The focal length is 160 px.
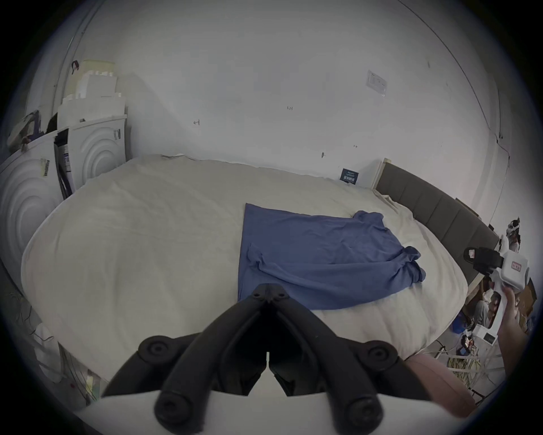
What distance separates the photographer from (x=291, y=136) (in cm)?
107.0

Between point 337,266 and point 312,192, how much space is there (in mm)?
501

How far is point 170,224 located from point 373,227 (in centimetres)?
72.5

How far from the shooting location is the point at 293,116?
994 millimetres

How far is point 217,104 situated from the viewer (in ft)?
2.925

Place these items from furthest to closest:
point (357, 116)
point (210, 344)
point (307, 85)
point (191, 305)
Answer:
point (357, 116) > point (307, 85) > point (191, 305) > point (210, 344)

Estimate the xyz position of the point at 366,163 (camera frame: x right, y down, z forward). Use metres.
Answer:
(0.846, -0.491, 1.223)

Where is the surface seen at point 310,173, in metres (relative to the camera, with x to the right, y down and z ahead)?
(0.315, -0.363, 1.236)

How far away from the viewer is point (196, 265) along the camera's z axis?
12.08 inches

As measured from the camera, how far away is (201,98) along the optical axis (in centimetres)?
85.2

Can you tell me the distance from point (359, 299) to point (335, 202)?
541mm

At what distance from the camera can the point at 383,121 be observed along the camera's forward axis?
3.338ft

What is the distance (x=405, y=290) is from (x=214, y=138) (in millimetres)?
1326

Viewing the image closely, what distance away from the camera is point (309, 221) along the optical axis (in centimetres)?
53.7

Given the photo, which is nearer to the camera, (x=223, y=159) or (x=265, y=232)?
(x=265, y=232)

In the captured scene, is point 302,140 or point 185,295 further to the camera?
point 302,140

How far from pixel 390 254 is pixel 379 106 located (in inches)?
50.56

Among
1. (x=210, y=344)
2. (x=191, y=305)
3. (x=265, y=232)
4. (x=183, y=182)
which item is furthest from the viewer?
(x=183, y=182)

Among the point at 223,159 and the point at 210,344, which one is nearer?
the point at 210,344

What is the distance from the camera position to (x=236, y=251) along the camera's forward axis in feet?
1.207

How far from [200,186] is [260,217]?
30.5 cm

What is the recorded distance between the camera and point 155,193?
1.620 ft

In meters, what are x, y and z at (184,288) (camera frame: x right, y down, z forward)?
(-0.165, 0.133, 0.254)
